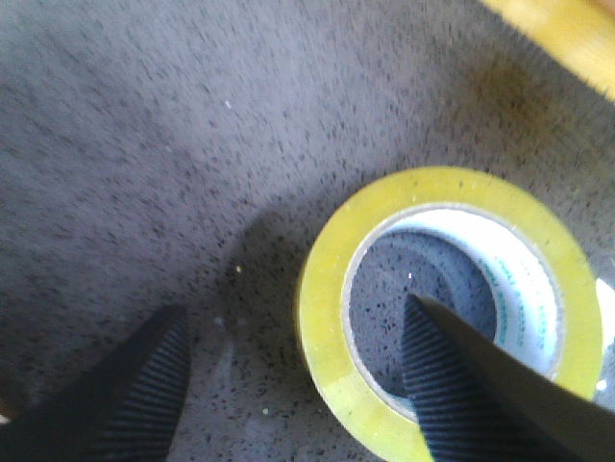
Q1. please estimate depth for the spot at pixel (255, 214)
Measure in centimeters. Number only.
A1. 23.7

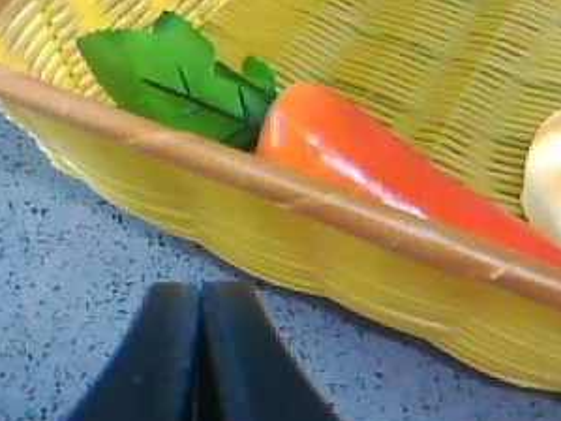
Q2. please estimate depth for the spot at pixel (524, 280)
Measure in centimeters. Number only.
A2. 21.5

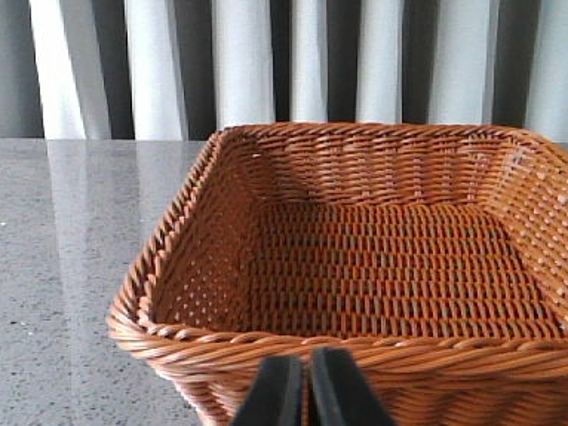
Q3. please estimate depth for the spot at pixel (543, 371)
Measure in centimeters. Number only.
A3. 23.8

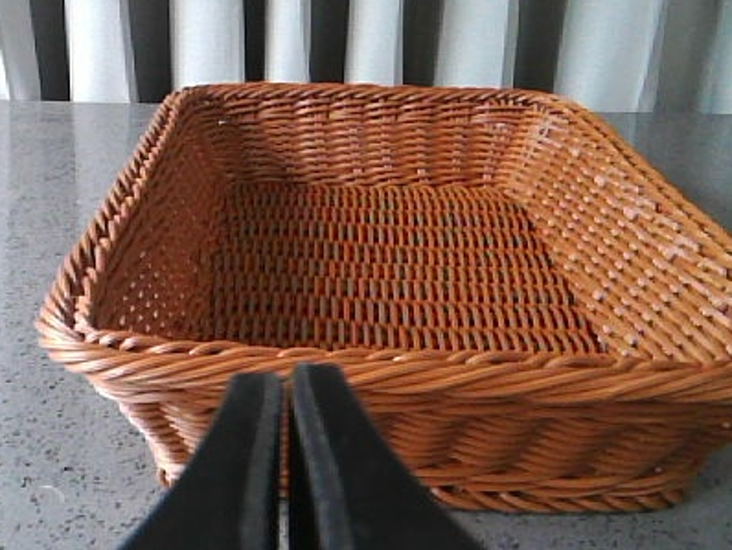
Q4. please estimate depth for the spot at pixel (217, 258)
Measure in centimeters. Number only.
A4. 45.0

